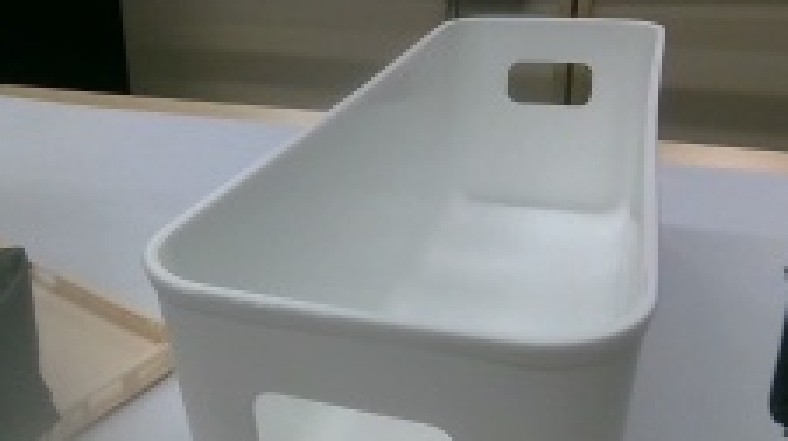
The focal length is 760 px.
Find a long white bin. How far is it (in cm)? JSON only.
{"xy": [404, 285], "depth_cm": 32.4}
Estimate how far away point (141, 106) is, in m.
0.677
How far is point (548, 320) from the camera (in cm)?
29.9
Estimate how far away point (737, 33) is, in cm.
137.0
